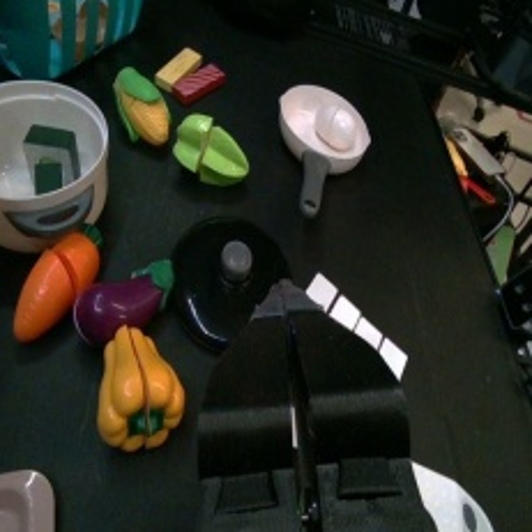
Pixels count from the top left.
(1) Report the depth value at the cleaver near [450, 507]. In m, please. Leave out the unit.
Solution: 0.231
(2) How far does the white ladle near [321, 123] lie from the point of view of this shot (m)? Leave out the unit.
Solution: 0.439
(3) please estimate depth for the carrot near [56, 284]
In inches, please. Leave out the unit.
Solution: 9.9
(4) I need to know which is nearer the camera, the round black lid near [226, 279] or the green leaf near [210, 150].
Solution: round black lid
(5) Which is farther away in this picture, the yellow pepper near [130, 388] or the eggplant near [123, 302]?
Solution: eggplant
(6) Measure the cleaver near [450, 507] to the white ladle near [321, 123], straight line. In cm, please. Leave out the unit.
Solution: 32.2
